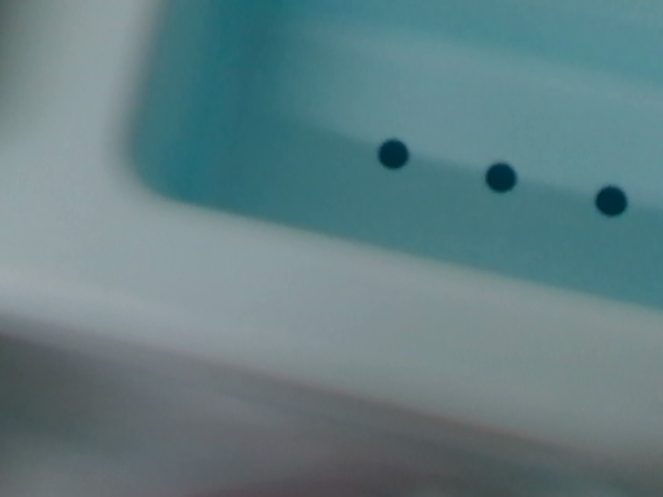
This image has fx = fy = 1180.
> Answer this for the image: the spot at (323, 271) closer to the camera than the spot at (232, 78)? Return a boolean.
True
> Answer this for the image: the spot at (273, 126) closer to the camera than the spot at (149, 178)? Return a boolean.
False
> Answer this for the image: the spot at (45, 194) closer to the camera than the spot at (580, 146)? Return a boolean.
True
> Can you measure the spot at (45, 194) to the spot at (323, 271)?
Straight line: 3.2 centimeters.
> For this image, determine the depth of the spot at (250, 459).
18.9 centimeters.
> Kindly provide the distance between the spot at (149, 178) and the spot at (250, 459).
It comes to 6.8 centimeters.
